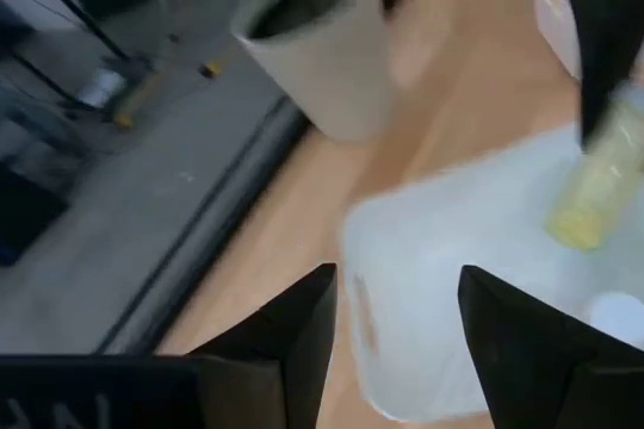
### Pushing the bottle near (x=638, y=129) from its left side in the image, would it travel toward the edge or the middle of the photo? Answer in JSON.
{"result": "the edge"}

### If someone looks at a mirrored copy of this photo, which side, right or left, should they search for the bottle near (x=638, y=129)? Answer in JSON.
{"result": "left"}

